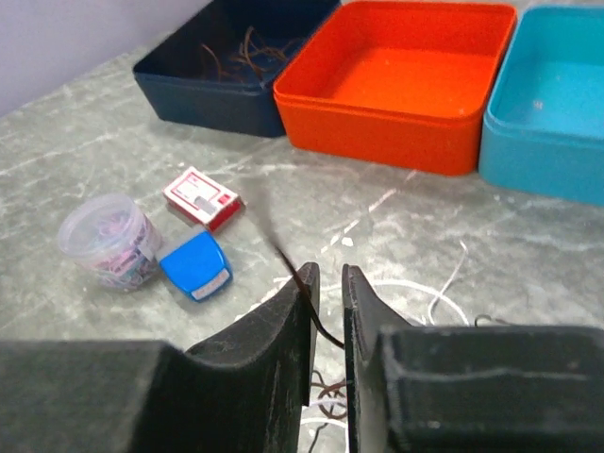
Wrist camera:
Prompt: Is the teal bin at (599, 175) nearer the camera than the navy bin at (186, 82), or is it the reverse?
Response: The teal bin is closer.

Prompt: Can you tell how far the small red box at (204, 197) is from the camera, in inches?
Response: Maybe 14.3 inches.

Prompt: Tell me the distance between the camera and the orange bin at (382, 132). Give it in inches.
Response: Roughly 12.9 inches.

